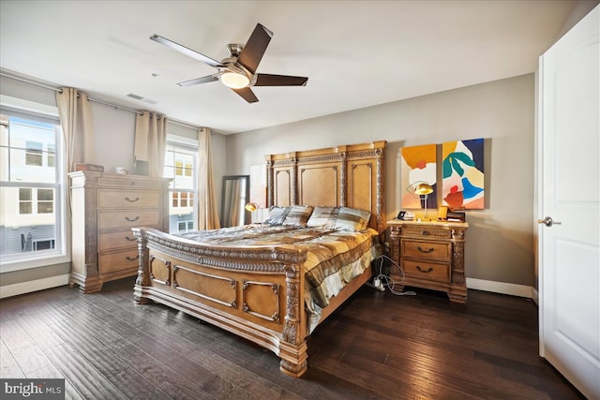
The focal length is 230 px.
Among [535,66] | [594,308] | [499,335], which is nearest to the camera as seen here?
[594,308]

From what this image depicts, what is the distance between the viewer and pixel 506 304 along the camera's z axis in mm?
2594

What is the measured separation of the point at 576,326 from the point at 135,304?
12.3ft

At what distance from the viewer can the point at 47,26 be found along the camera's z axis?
2047 millimetres

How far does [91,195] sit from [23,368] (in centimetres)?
210

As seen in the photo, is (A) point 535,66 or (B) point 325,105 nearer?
(A) point 535,66

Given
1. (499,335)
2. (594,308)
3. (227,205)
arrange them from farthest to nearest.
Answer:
(227,205)
(499,335)
(594,308)

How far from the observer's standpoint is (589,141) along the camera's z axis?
1.37 metres

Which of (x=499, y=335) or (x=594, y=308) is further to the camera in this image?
(x=499, y=335)

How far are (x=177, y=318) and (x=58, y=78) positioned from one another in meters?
3.35

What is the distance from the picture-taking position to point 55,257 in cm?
319

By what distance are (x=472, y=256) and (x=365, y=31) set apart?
299 cm

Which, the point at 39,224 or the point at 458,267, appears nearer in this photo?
the point at 458,267

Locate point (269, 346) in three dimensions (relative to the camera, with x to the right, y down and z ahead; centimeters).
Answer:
(-22, 106, 169)

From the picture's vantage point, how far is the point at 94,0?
1.75 meters

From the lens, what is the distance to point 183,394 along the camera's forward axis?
1.39 meters

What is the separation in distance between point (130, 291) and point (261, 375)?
7.92ft

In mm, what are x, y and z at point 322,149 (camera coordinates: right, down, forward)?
(402, -887, 4094)

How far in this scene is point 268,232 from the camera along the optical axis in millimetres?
3143

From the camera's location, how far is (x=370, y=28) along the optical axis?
2.05 m

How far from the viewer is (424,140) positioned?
336cm

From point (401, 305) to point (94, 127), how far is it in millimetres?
4930

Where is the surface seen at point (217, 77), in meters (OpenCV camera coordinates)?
(-0.77, -1.14, 2.17)
